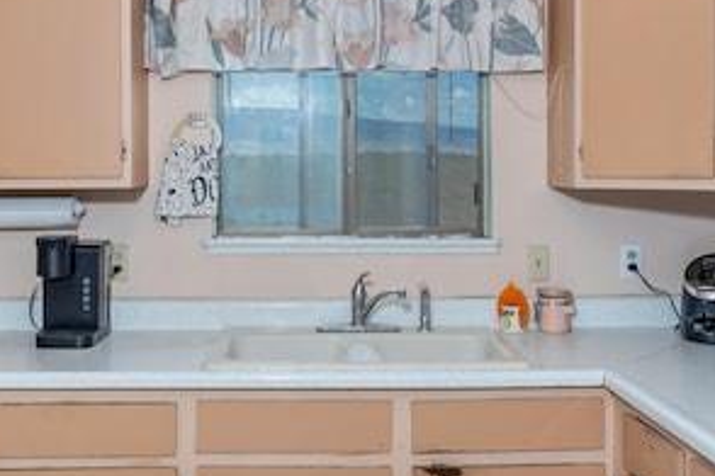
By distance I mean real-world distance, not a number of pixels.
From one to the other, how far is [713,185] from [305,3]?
126 centimetres

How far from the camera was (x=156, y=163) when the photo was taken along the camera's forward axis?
8.87 ft

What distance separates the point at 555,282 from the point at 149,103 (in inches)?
55.0

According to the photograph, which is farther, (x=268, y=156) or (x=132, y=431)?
(x=268, y=156)

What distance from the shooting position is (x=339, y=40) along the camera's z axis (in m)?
2.61

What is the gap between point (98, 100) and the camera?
93.6 inches

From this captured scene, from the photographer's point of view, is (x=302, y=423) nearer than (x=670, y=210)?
Yes

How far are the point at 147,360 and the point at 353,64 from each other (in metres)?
1.07

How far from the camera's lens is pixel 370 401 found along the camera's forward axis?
7.03ft

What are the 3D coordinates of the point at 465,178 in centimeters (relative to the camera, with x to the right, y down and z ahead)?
(35, -19, 282)

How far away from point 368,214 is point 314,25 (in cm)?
62

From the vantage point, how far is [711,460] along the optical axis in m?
1.61

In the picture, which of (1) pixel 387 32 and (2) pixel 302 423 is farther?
(1) pixel 387 32

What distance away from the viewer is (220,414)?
2.13 m

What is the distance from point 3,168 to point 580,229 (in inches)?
68.8

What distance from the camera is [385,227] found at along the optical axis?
280 cm

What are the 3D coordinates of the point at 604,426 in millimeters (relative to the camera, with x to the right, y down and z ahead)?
(605, 461, 2179)

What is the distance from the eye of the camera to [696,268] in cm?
253

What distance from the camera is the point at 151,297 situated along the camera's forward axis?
106 inches

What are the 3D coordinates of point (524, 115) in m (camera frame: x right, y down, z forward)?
(0.53, -0.39, 2.78)

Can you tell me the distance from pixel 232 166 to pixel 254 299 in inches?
17.0
